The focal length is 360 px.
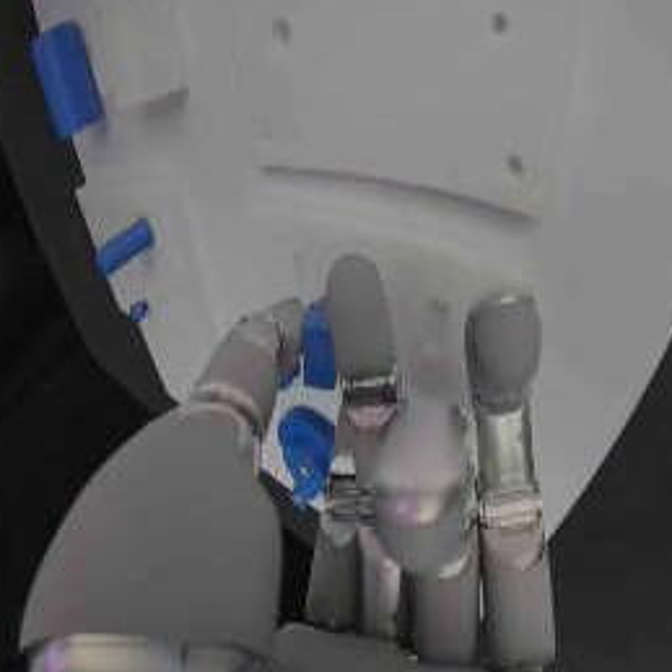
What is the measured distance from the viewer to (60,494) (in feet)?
2.226

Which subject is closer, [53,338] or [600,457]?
[600,457]

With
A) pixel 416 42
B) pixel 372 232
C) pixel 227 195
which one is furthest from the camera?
pixel 227 195

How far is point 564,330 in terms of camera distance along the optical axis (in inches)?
4.40

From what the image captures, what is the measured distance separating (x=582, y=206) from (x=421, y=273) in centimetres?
5.8

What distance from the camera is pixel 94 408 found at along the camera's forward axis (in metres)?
0.865

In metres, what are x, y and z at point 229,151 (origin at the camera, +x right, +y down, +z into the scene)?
(-0.049, -0.073, 0.161)

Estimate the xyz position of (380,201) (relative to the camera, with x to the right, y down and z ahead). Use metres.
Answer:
(0.017, -0.041, 0.132)

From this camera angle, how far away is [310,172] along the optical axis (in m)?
0.143

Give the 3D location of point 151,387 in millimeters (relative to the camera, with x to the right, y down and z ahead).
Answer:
(-245, 49, 432)

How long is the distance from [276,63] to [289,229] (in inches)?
2.23

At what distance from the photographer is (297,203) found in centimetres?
15.2

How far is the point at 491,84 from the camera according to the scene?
0.090 metres

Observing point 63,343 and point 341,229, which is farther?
point 63,343

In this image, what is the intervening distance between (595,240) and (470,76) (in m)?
0.053

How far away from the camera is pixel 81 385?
92.7 cm

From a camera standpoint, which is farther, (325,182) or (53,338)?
(53,338)

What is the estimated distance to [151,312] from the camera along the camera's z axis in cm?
27.1

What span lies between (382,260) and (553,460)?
9.9 cm

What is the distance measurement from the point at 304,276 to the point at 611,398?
132mm

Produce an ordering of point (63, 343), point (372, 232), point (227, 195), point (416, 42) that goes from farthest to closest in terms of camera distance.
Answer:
point (63, 343) → point (227, 195) → point (372, 232) → point (416, 42)

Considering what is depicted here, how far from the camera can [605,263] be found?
0.311 feet

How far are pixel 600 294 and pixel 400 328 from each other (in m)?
0.075
